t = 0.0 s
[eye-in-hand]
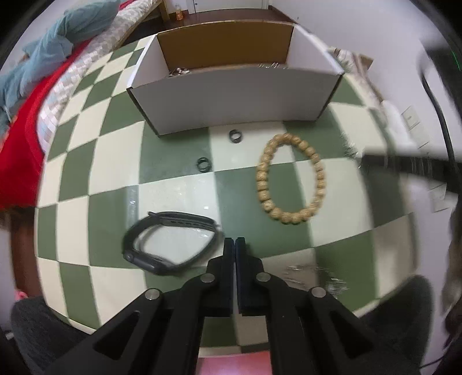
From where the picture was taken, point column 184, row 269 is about 135 millimetres away.
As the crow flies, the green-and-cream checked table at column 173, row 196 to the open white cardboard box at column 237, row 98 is 102 millimetres.
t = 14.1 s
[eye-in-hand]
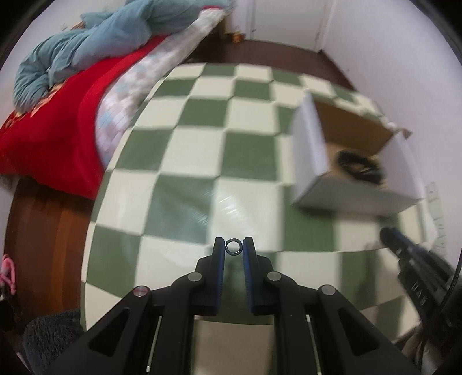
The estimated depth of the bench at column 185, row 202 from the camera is 197 millimetres.
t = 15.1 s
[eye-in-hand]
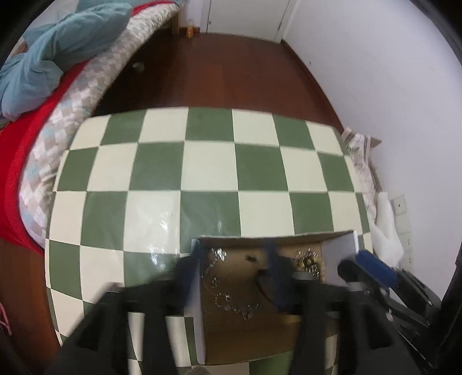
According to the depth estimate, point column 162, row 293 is 69 millimetres from the camera.
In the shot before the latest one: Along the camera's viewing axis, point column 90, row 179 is 343 millimetres out.
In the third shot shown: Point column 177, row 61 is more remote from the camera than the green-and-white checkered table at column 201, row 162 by 768 millimetres.
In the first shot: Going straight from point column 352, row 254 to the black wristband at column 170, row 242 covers 168 millimetres.
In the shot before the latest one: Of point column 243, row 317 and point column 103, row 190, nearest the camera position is point column 243, row 317.
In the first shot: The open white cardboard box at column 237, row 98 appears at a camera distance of 135 millimetres.
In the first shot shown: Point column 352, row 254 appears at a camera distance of 134 millimetres.
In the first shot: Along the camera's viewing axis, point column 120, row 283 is 131 millimetres out.
